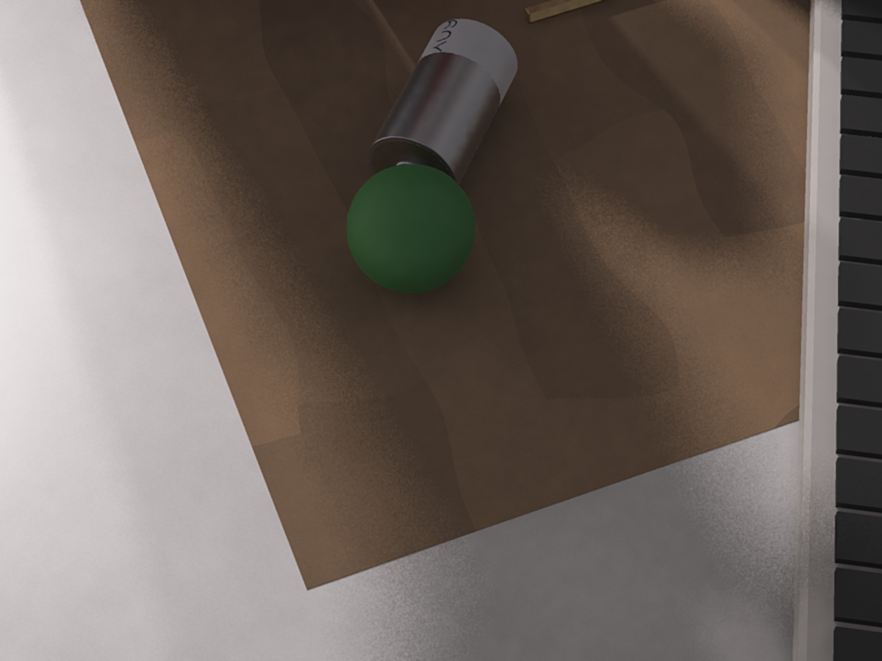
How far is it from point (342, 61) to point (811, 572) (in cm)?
26.4

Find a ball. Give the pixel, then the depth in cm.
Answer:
(411, 228), 54.4 cm

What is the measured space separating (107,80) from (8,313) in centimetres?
10.9

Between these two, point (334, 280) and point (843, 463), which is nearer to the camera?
point (843, 463)

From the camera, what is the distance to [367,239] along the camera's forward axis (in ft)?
1.80

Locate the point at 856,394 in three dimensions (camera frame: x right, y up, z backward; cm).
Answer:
(13.0, -2.0, -53.5)

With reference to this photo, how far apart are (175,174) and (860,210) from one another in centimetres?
23.9

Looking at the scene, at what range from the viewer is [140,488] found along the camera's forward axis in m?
0.53

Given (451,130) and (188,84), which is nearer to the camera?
(451,130)

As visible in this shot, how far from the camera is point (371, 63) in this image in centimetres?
63.8

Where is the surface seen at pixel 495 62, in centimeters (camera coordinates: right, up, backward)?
(1.9, 9.4, -60.1)

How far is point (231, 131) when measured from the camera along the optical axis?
618mm

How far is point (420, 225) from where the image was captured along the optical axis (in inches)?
21.43

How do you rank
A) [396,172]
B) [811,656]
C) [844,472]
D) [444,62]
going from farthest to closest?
[444,62] → [396,172] → [844,472] → [811,656]

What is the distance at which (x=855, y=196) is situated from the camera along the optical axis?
0.58 metres

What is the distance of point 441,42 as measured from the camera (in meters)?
0.60

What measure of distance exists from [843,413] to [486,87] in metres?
0.17

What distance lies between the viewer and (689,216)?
0.60 meters
